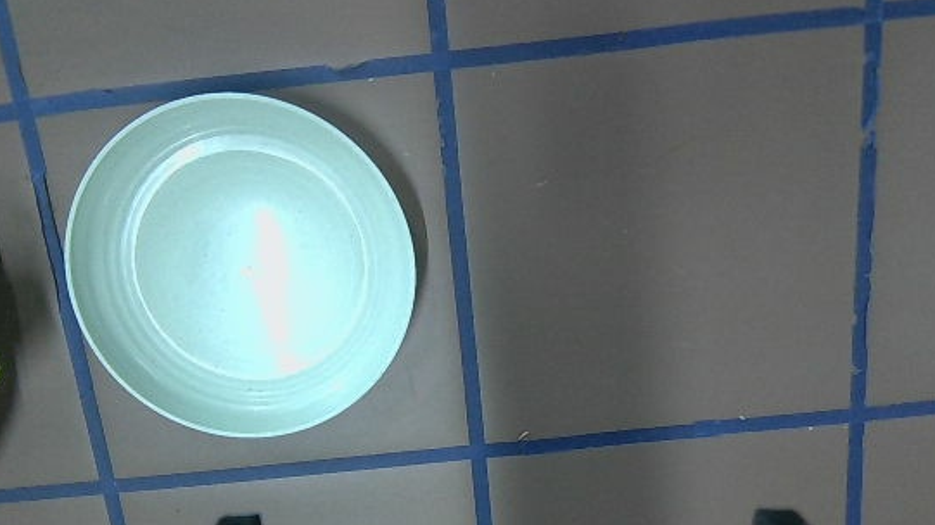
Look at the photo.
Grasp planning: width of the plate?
20 cm
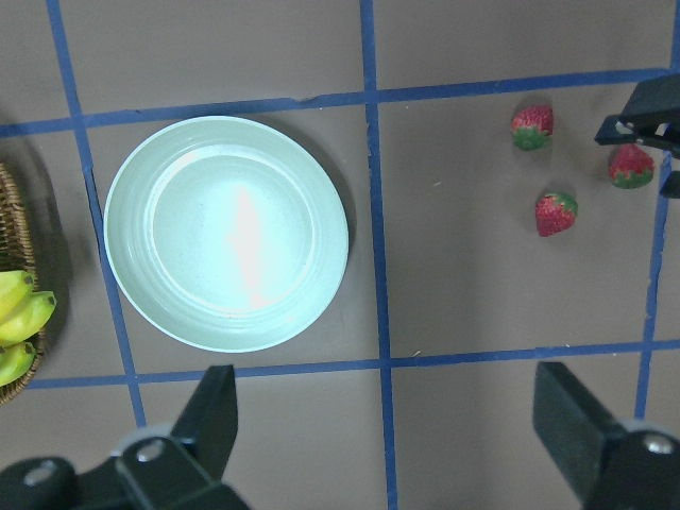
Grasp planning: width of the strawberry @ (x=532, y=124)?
3 cm
